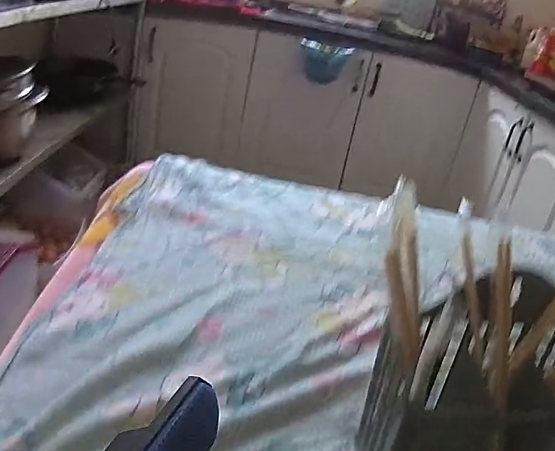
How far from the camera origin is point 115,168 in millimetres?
1478

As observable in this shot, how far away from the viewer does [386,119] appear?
167.1 centimetres

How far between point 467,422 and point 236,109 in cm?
156.5

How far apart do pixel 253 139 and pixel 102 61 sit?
2.079 ft

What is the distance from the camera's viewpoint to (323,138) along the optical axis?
67.95 inches

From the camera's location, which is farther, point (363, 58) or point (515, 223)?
point (363, 58)

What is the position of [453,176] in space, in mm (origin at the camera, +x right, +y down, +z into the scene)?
(657, -190, 1723)

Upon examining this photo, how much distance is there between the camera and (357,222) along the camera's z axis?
64.5 cm

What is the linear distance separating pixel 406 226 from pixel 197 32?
152.8cm

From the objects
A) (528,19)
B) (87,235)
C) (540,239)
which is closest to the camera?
(87,235)

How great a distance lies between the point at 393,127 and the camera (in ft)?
5.522

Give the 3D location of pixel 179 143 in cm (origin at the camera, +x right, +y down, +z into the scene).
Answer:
(-37.7, -30.2, 177.1)

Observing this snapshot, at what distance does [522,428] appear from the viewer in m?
0.251

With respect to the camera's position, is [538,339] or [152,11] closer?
[538,339]

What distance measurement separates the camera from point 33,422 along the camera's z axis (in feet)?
1.000

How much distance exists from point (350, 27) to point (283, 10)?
29.9cm

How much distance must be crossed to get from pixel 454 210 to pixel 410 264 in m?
1.536

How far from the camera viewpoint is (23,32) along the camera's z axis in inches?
54.27

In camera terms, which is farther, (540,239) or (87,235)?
(540,239)

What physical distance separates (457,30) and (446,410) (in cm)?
200.4

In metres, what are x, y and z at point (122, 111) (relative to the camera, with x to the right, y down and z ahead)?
(-0.573, -0.405, 1.650)

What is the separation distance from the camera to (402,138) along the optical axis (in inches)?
66.82

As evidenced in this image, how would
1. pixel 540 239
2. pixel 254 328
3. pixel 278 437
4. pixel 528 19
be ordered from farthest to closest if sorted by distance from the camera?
pixel 528 19 > pixel 540 239 > pixel 254 328 > pixel 278 437
